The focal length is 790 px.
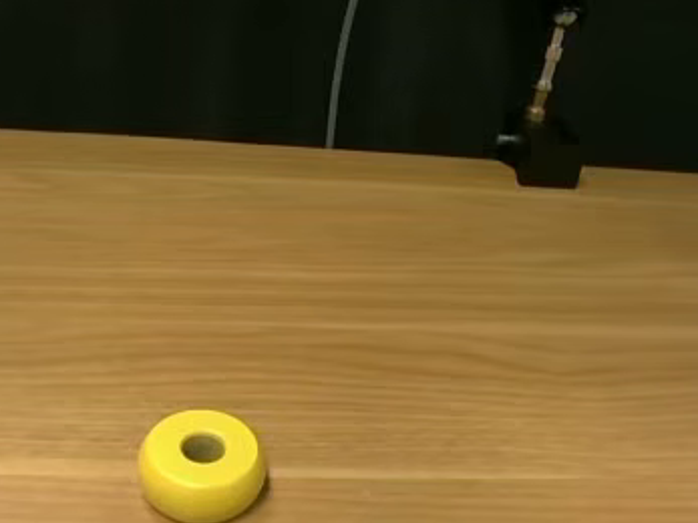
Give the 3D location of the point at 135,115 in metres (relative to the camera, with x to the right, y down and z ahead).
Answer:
(-0.179, -0.122, 0.657)

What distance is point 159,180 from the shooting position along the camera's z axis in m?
0.53

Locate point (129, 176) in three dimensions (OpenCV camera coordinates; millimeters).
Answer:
(-150, -58, 533)

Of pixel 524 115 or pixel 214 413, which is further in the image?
pixel 524 115

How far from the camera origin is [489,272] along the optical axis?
1.593 ft

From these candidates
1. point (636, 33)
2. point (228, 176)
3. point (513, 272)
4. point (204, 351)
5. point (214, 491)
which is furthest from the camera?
point (636, 33)

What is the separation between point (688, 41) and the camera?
0.74m

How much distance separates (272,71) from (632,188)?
0.30 m

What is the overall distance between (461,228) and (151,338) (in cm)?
24.0

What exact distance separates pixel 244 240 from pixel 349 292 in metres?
0.08

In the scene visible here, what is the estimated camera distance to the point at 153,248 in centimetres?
45.2

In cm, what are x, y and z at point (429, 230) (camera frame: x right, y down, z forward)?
(5.1, -1.9, 52.5)

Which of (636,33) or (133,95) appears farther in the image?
(636,33)

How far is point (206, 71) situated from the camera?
0.65m

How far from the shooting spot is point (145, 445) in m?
0.28

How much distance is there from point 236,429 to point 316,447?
0.138 ft

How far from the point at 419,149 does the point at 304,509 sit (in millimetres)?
464

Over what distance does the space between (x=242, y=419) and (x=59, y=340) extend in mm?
101

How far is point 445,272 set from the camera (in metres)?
0.48

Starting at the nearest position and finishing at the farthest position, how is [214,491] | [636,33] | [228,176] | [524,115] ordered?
[214,491]
[228,176]
[524,115]
[636,33]

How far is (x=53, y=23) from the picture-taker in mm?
615

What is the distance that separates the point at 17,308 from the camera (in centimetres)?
37.8

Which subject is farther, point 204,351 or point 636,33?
point 636,33
